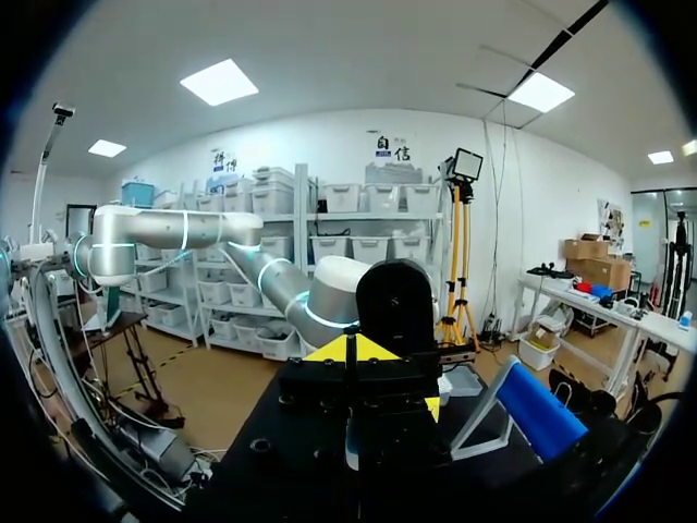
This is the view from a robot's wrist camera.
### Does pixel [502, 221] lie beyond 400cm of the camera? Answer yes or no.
no

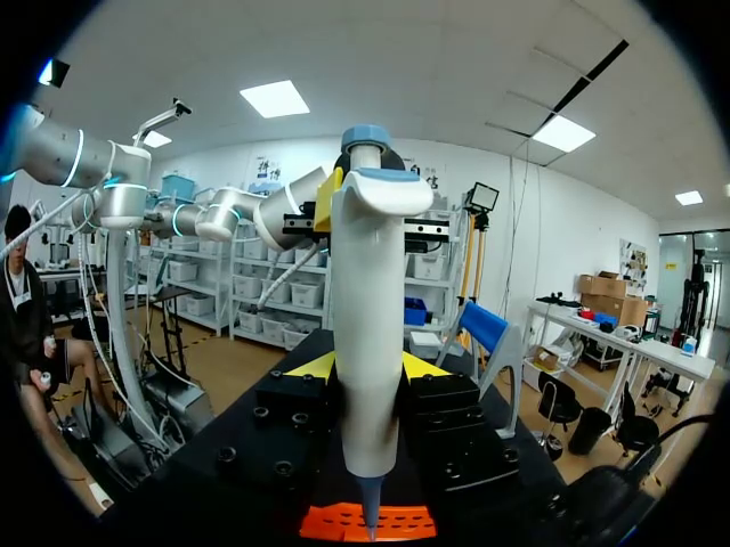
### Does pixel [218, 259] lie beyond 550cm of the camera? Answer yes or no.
no

